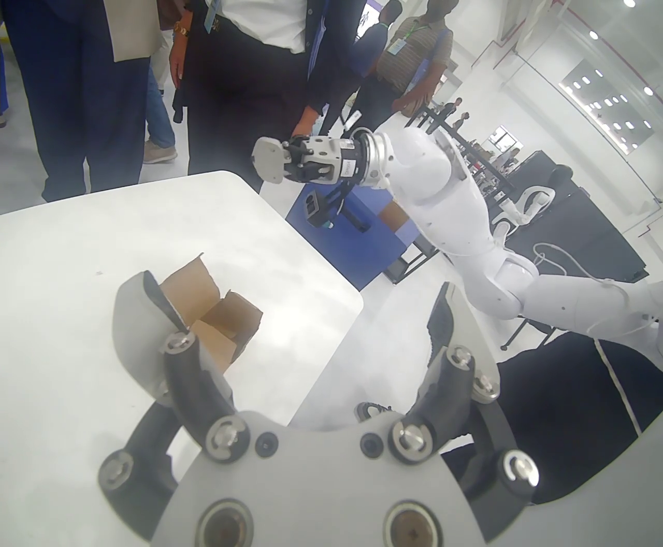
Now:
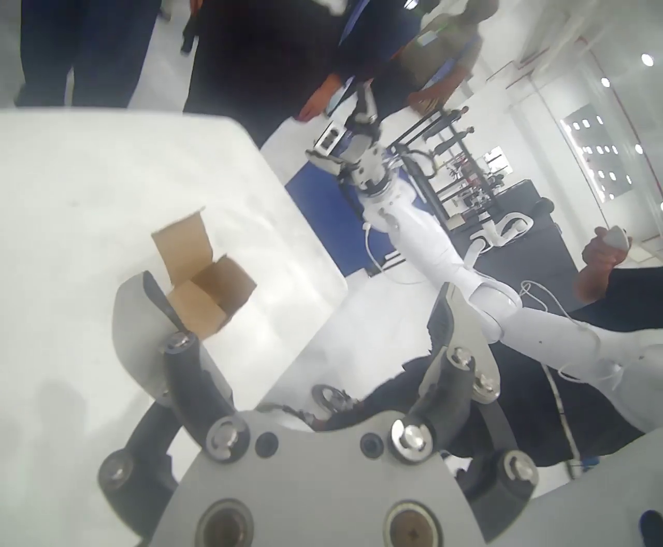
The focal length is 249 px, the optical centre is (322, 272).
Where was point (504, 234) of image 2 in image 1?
[526, 211]
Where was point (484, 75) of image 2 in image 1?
[467, 62]
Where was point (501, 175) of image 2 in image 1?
[514, 152]
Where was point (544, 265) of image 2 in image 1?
[581, 233]
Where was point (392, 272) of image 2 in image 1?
[417, 275]
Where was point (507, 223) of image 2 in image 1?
[528, 199]
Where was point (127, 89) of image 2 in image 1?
[135, 166]
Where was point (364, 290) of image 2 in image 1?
[391, 298]
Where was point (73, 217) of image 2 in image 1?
[99, 286]
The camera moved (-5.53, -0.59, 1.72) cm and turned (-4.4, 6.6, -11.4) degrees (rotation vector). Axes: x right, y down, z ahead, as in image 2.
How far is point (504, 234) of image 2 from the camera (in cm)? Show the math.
In image 1: (526, 211)
Lens distortion: too large to triangulate
Depth ≈ 270.1 cm
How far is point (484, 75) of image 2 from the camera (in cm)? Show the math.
In image 1: (467, 62)
Lens distortion: too large to triangulate
Depth ≈ 503.4 cm
